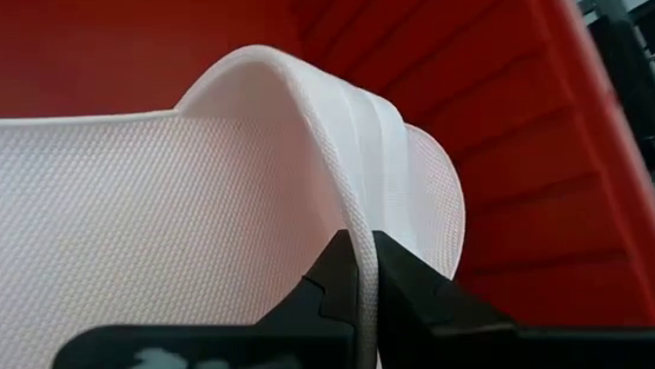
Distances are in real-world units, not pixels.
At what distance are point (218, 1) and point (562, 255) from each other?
0.302m

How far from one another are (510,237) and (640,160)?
0.214ft

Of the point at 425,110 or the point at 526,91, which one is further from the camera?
the point at 425,110

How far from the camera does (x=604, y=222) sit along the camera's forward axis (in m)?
0.163

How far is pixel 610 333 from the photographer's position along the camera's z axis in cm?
3.4

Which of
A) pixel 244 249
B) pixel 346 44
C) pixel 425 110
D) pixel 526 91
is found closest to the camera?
pixel 244 249

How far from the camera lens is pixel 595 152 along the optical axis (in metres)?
0.164

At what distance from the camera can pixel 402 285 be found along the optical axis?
71 millimetres

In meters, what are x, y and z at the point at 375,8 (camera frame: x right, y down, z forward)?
(0.033, -0.123, 0.263)

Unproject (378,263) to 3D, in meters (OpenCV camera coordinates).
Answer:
(0.011, 0.017, 0.085)

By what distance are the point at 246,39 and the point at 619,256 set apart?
289mm

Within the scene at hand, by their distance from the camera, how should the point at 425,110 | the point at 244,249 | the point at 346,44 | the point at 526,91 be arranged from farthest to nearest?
the point at 346,44
the point at 425,110
the point at 526,91
the point at 244,249

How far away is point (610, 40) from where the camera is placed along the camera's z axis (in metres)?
1.847

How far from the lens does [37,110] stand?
0.716ft

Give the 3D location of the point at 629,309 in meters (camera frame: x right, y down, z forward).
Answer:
(0.126, 0.052, 0.159)

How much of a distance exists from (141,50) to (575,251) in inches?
11.37

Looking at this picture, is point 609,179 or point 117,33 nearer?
point 609,179

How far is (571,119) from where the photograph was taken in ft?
0.556

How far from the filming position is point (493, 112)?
7.85 inches

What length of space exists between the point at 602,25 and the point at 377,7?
222.8 centimetres

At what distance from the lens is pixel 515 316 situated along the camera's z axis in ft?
0.655

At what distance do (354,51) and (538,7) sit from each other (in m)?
0.137

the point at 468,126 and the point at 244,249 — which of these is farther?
the point at 468,126
